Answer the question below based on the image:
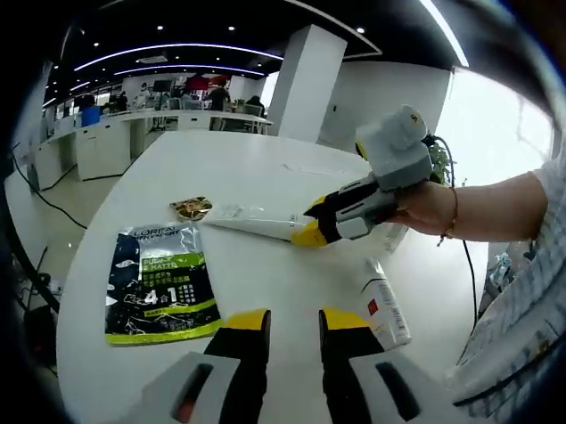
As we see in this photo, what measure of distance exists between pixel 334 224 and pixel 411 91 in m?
2.984

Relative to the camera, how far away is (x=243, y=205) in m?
0.302

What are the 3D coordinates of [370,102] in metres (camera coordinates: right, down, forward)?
(1.394, -1.816, 2.454)

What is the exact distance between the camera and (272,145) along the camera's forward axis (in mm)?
776

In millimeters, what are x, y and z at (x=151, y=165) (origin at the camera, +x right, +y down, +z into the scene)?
(-322, -119, 369)

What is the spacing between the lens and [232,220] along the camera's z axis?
24.6 cm

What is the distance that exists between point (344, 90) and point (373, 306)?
3766mm

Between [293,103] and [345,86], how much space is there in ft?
4.376

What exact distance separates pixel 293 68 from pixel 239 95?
3181 mm

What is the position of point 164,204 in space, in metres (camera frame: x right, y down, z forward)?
(-0.186, -0.014, 0.252)

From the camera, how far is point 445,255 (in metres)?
0.323

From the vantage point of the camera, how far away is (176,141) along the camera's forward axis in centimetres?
59.3

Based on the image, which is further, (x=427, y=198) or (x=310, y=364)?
(x=427, y=198)

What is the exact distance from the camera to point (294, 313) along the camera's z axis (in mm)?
156

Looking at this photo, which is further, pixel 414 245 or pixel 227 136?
pixel 227 136

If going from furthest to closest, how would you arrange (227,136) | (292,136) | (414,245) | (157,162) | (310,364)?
(292,136) → (227,136) → (157,162) → (414,245) → (310,364)

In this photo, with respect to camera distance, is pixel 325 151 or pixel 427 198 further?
pixel 325 151

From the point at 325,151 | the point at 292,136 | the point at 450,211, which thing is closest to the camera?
the point at 450,211

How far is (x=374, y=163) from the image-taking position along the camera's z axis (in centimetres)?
15.6

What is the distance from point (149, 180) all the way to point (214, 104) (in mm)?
3743

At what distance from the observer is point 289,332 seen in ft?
0.452

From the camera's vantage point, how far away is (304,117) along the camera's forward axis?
2.626 metres

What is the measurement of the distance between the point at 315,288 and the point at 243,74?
19.683 feet
